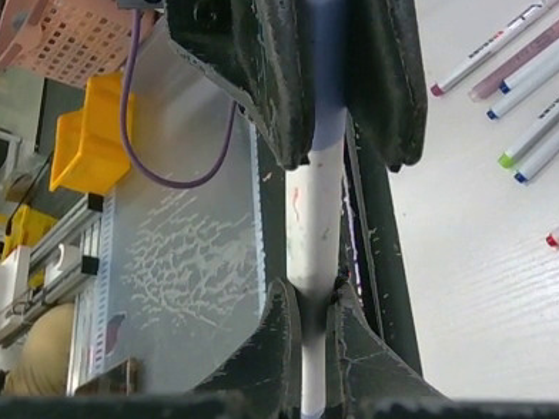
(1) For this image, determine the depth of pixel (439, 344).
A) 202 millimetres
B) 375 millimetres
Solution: B
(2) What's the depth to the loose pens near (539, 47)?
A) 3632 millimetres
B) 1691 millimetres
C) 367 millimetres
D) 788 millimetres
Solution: C
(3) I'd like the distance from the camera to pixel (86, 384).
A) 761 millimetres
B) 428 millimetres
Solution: A
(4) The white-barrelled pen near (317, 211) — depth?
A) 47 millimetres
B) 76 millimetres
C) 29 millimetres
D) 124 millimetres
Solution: D
